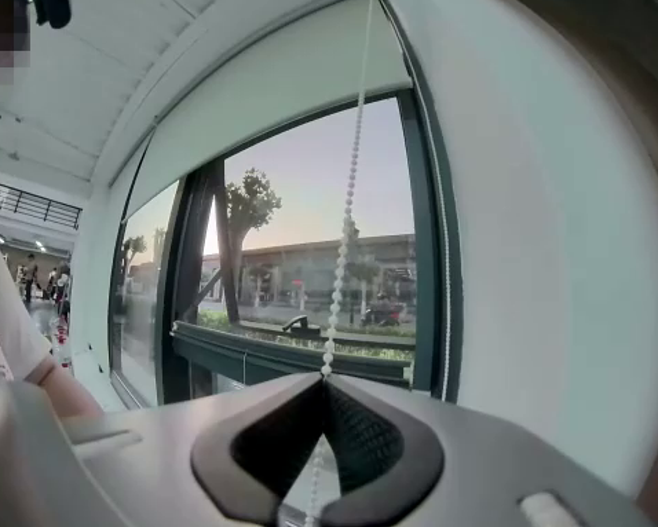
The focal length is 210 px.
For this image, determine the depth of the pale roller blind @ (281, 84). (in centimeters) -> around 50.9 centimeters
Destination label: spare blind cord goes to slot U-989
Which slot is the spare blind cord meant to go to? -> U-989
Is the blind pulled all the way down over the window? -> No, most of the window is left uncovered.
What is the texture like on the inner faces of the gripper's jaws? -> They are dark with a fine, grid-like textured pattern.
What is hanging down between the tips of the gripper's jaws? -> A white beaded chain
